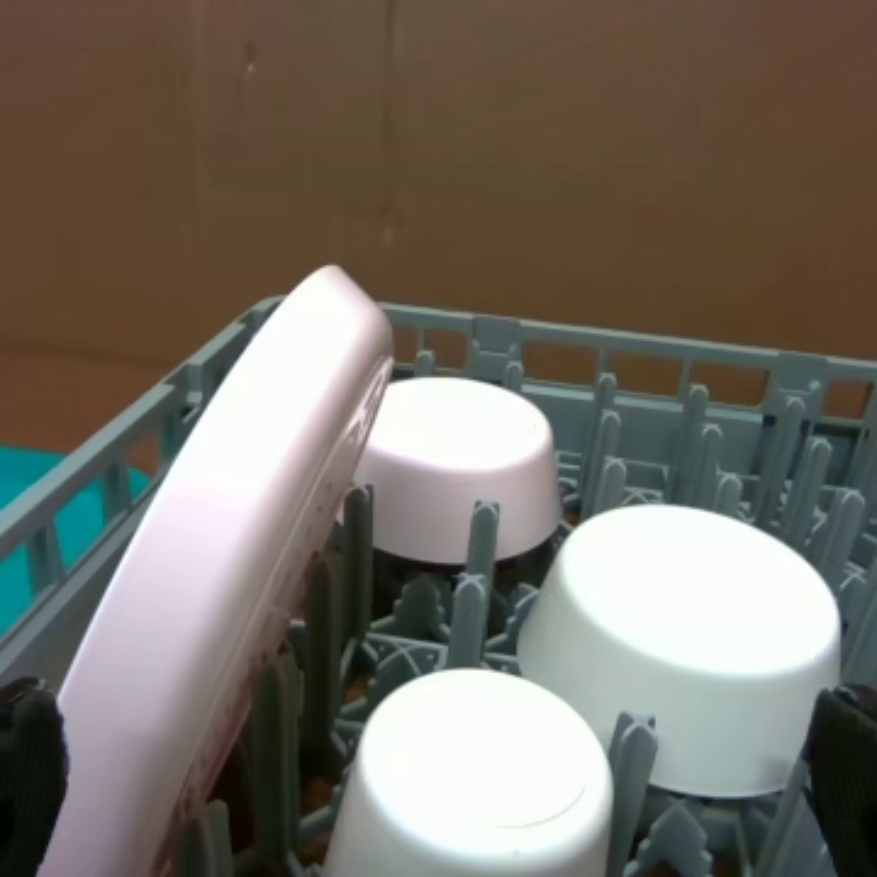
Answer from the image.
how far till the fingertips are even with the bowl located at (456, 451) 244 mm along the approach axis.
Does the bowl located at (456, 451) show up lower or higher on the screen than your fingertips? In the image, the bowl located at (456, 451) appears higher than the fingertips.
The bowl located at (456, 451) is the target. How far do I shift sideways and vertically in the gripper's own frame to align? Move 7 mm to the right and 81 mm down.
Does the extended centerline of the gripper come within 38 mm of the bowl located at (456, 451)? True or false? False.
